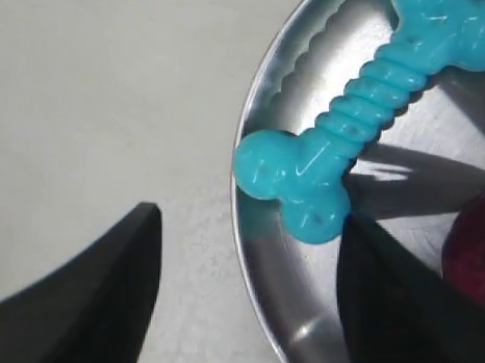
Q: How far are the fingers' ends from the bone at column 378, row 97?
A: 11.7cm
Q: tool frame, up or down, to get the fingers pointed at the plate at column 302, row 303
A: down
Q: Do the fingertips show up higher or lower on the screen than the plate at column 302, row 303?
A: higher
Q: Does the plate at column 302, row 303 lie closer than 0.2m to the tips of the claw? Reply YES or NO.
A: YES
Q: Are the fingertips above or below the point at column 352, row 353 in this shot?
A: above
